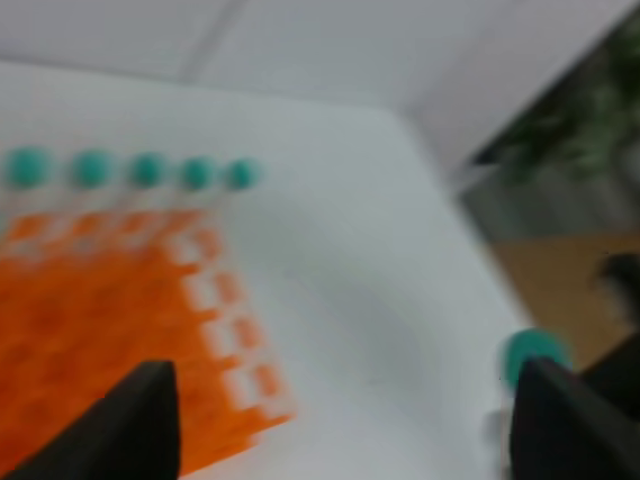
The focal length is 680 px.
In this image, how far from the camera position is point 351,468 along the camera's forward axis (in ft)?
1.615

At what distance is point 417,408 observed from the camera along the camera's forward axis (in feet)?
1.867

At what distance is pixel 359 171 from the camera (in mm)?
716

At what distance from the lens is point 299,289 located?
57.4cm

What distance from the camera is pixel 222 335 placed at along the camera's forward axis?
1.581ft

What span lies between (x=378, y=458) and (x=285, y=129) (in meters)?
0.335

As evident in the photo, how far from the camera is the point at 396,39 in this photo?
740 millimetres

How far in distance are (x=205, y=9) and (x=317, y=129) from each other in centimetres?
19.2

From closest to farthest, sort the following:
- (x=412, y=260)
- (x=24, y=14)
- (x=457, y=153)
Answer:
(x=24, y=14) < (x=412, y=260) < (x=457, y=153)

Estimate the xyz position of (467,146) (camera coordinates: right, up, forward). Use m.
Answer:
(0.213, 0.135, 0.991)

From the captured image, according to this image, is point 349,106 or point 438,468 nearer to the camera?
point 438,468

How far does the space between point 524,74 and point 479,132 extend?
105 millimetres

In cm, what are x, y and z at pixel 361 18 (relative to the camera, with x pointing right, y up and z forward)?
(4.2, 22.1, 68.4)

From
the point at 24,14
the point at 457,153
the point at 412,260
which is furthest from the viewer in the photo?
the point at 457,153

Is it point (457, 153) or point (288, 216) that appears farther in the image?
point (457, 153)

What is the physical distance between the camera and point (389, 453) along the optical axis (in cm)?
52.0

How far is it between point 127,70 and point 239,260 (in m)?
0.189

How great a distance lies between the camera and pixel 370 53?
2.423ft

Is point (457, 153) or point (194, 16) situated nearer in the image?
point (194, 16)

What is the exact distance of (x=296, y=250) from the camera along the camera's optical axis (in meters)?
0.600

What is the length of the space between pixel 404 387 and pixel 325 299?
0.098 metres

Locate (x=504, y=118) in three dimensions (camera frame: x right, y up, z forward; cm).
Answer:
(25.5, 16.8, 94.9)

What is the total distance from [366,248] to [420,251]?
71 millimetres
